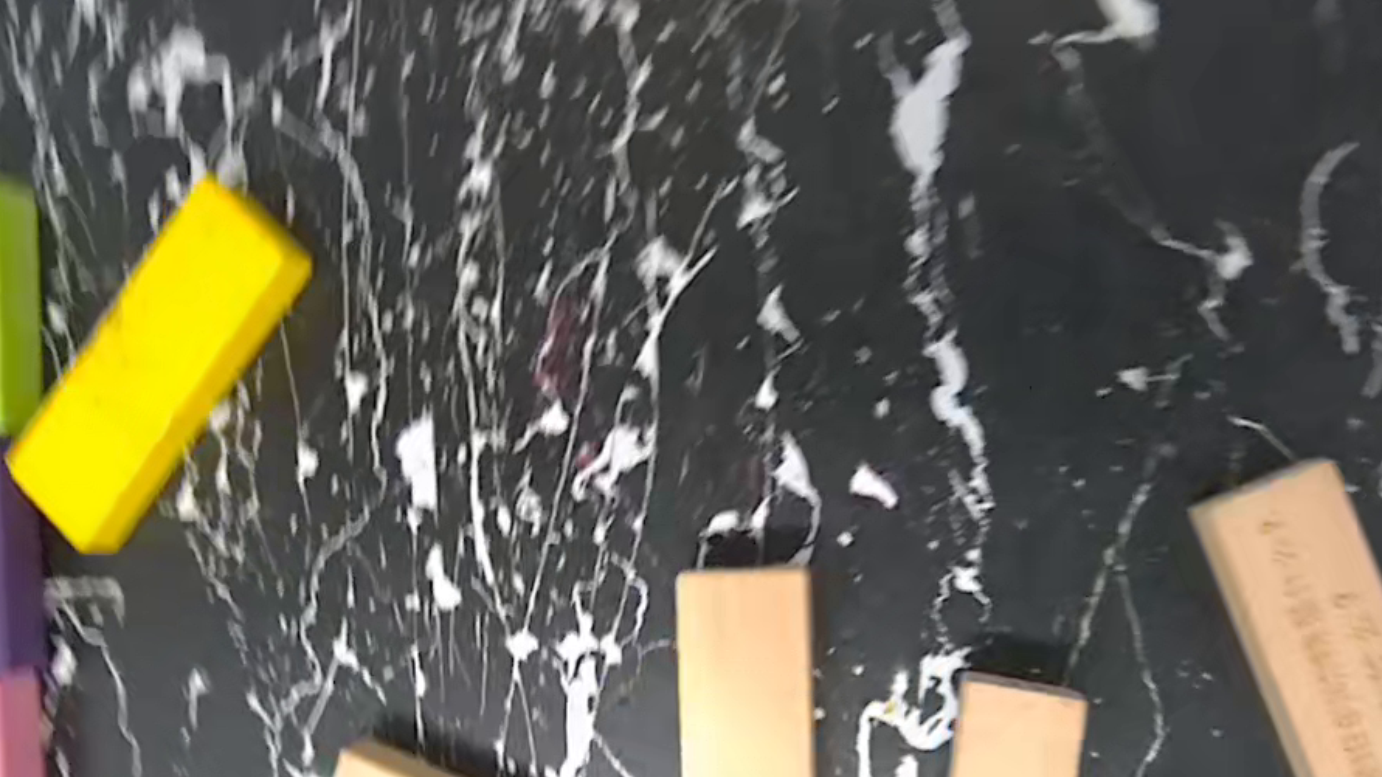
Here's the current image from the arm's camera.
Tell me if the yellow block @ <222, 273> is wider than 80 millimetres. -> no
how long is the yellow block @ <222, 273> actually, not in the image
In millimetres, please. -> It comes to about 93 millimetres.
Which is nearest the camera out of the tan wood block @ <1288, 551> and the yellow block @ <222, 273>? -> Pretty sure it's the tan wood block.
